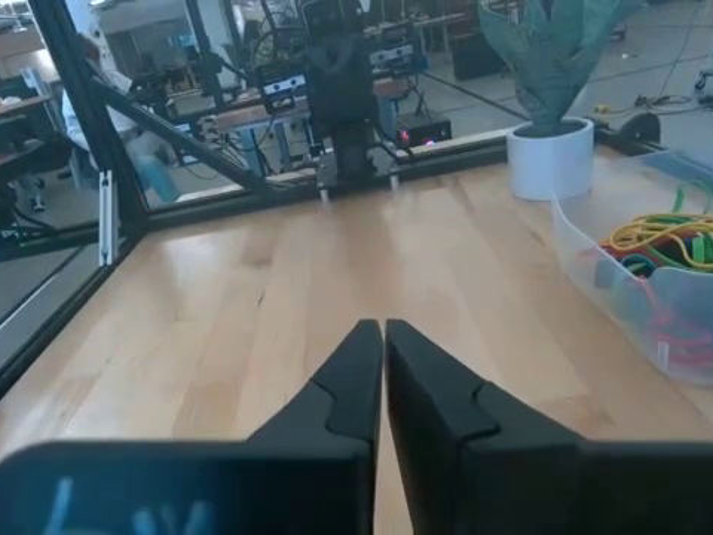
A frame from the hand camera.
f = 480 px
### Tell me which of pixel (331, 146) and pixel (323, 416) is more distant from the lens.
pixel (331, 146)

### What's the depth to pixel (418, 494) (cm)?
7.8 cm

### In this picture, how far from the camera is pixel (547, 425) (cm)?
6.3 cm

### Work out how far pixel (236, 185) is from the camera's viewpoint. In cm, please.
79.1 cm

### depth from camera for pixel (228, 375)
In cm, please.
38.5 cm

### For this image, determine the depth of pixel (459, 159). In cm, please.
73.9 cm

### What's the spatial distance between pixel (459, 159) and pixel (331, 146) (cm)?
19.5 cm

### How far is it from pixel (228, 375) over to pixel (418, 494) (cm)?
33.1 cm

